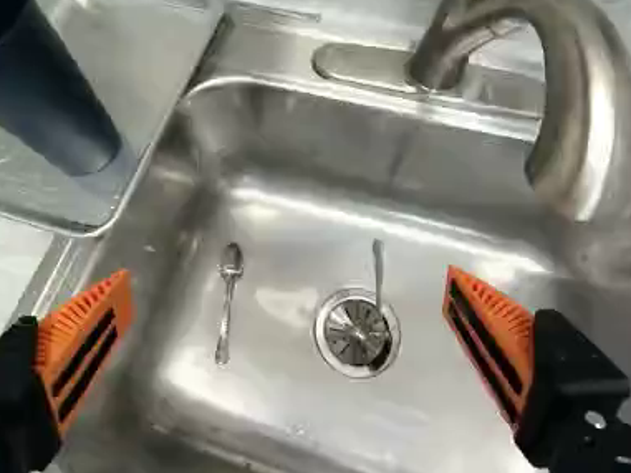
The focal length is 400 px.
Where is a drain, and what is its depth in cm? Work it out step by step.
Location: (356, 333)
Edge pixels: (321, 308), (392, 359)
Size in pixels = √((392 − 321)² + (359 − 308)²) = 87 px
Actual size ≈ 11.3 cm
Depth = focal length × actual size ÷ size in pixels = 400 × 11.3 ÷ 87 = 52.0 cm
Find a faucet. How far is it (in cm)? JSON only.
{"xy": [606, 109], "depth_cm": 18.1}
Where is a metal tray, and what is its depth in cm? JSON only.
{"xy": [134, 30], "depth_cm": 47.8}
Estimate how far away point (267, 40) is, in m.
0.467
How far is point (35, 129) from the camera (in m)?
0.313
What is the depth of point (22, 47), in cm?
25.5
